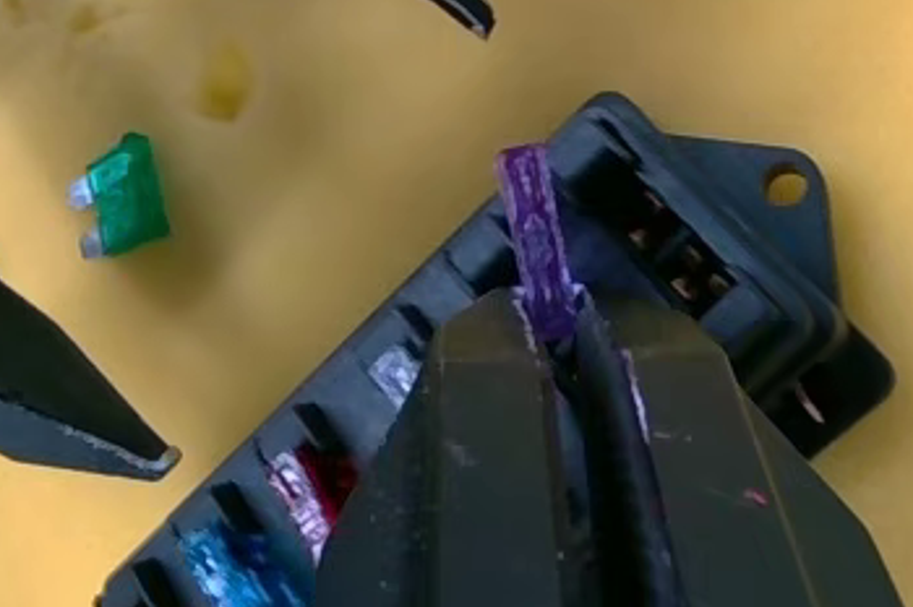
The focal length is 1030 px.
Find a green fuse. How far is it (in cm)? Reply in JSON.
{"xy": [116, 194], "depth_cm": 17.4}
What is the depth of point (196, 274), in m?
0.170
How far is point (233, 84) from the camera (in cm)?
17.3
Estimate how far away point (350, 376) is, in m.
0.124
